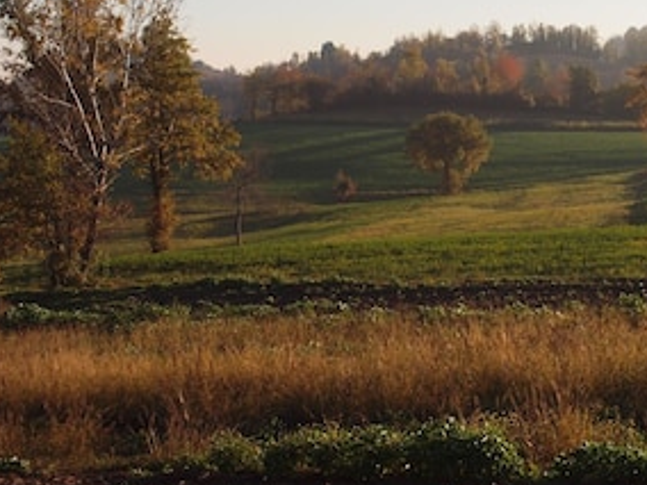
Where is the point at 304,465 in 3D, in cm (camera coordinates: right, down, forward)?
(-14, 187, 870)

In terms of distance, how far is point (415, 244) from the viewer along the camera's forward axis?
36.7 metres

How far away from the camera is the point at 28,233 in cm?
3467

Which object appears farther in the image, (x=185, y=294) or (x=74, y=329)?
(x=185, y=294)

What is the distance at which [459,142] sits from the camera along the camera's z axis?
227ft

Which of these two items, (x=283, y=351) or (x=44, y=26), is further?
(x=44, y=26)

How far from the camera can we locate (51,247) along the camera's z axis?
3473 centimetres

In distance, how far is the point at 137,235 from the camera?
217 ft

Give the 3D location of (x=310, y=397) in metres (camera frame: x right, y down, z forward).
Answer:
(-0.11, 1.63, 10.89)

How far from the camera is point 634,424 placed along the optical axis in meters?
9.19

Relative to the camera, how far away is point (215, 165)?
41.9 metres

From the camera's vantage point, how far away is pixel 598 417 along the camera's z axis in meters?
9.50

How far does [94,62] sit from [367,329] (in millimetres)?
22289

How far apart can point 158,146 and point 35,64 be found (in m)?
6.26

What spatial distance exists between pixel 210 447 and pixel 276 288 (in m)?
17.1

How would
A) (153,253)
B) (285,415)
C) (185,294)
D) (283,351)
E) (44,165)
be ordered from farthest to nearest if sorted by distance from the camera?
(153,253), (44,165), (185,294), (283,351), (285,415)

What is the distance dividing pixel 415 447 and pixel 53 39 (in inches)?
1175

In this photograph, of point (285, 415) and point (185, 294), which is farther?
point (185, 294)

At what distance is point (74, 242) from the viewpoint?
115 feet

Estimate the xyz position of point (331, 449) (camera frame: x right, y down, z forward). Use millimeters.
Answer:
(83, 1755, 8739)

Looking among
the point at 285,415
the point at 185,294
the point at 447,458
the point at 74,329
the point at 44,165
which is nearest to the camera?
the point at 447,458

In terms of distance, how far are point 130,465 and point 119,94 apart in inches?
1159

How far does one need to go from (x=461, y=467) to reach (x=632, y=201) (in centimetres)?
5085
